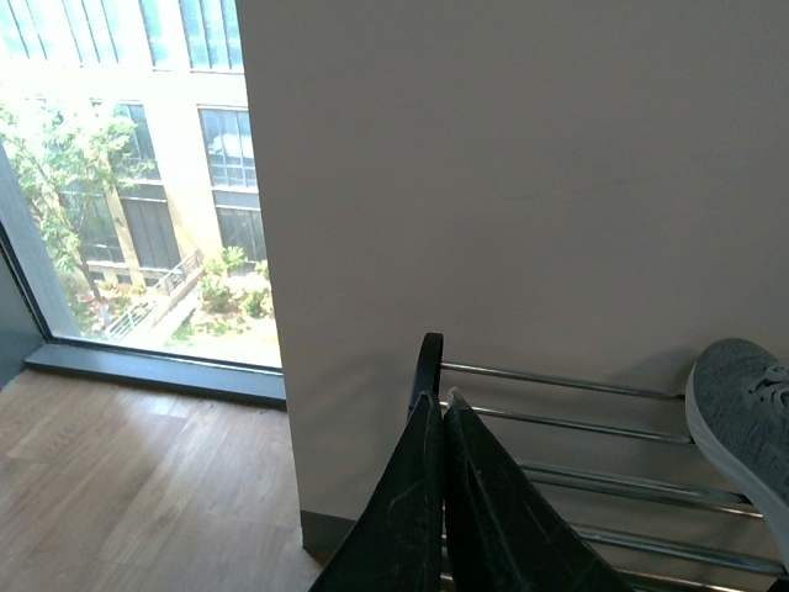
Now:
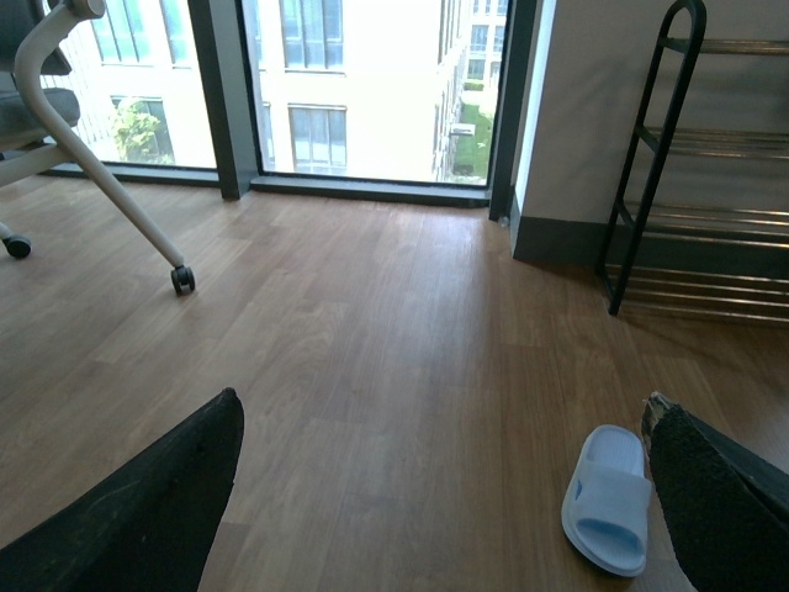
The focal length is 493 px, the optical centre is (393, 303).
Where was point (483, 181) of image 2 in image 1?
hidden
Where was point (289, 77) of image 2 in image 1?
hidden
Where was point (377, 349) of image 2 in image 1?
hidden
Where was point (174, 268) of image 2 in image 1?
hidden
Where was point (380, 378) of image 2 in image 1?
hidden
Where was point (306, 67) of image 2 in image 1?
hidden
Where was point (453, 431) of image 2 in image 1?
hidden
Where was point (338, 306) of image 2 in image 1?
hidden
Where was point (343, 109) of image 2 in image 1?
hidden
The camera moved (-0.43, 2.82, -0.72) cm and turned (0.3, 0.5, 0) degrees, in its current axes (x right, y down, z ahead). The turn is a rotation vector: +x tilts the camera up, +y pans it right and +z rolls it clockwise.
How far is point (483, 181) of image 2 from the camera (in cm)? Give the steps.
Match in image 1: hidden, so can't triangulate
Depth ~ 173.1 cm
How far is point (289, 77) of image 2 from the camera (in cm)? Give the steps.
Match in image 1: hidden, so can't triangulate
Depth ~ 158.3 cm
